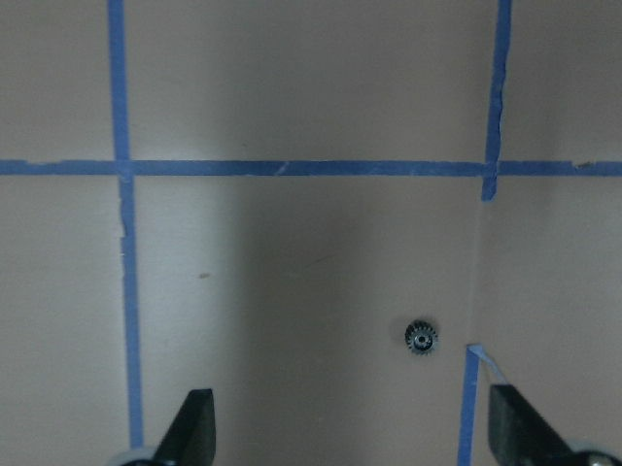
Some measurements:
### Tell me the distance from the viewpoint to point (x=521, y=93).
around 29.0 centimetres

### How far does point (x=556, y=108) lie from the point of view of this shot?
around 29.2 centimetres

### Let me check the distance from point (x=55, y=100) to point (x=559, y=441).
around 31.7 centimetres

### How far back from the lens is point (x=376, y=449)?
around 33.1 centimetres

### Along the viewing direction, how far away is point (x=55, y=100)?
around 28.7 centimetres

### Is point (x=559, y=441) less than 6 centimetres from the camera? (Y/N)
N

